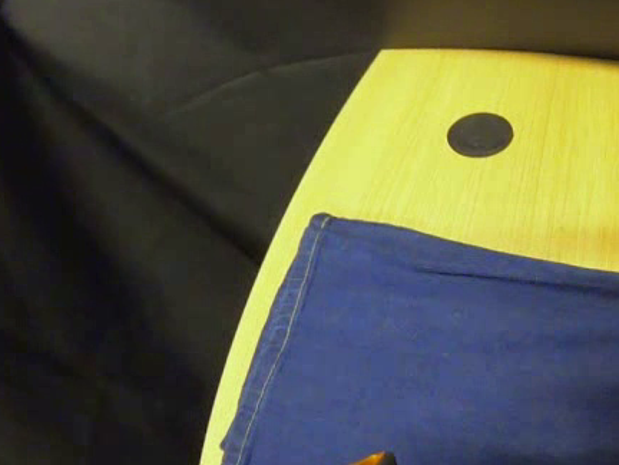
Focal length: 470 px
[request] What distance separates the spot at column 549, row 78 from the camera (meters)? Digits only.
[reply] 0.321
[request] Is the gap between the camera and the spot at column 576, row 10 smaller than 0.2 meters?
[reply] no
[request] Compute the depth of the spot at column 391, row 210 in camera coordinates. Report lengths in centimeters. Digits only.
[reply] 30.4
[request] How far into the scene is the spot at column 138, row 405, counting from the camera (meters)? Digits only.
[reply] 0.562
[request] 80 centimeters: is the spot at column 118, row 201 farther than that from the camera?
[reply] no
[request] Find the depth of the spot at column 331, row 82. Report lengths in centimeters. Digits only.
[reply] 48.2
